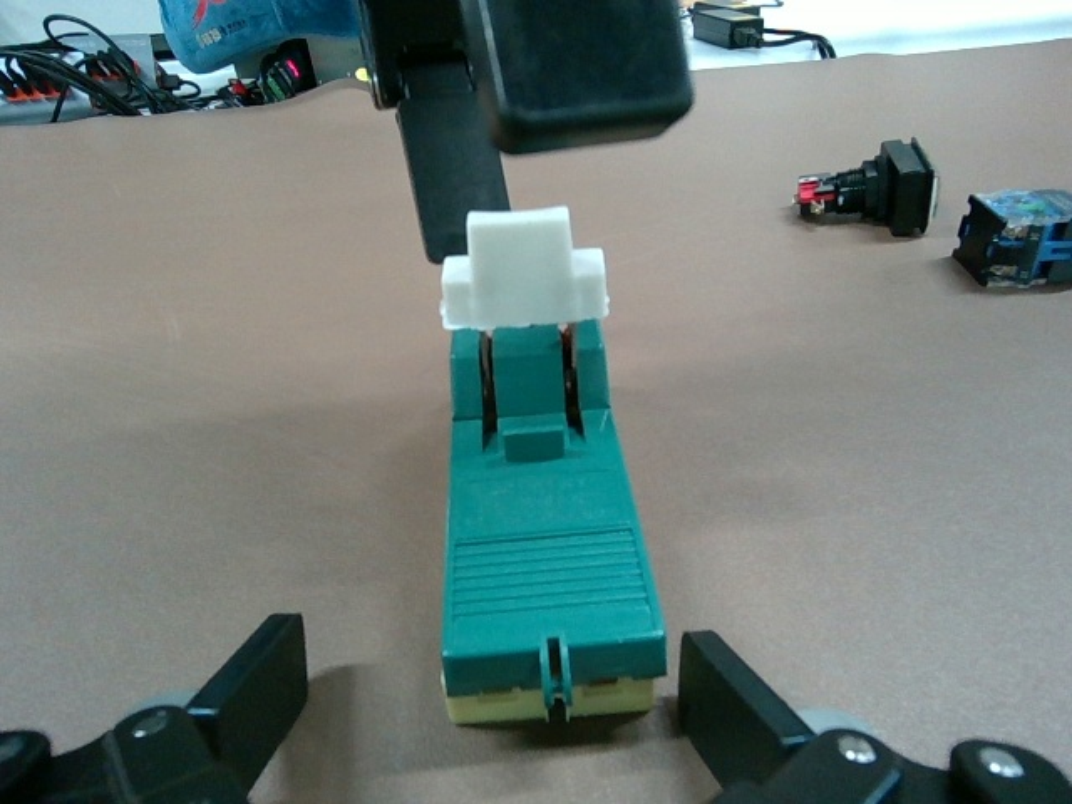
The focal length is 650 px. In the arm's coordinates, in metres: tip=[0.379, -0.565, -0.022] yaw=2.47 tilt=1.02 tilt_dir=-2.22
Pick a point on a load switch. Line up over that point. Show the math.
Load switch: at (545, 520)
Going straight down, the gripper lands at: (500, 654)
Gap right in the picture ≈ 0.014 m
Gap up in the picture ≈ 0.006 m
Picture right, in the arm's axes = (cos(yaw), sin(yaw)) = (cos(2.47), sin(2.47)) = (-0.783, 0.622)
Picture up, in the arm's axes = (-sin(yaw), cos(yaw)) = (-0.622, -0.783)
Move = gap right × picture right + gap up × picture up = 0.014 × (-0.783, 0.622) + 0.006 × (-0.622, -0.783) = (-0.015, 0.004) m
New position = tip + move = (0.379, -0.565) + (-0.015, 0.004) = (0.364, -0.561) m
Distance to move = √((-0.015)² + 0.004²) = 0.016 m
Lined up before moving (within 0.02 m)? 0.016 < 0.02, so yes
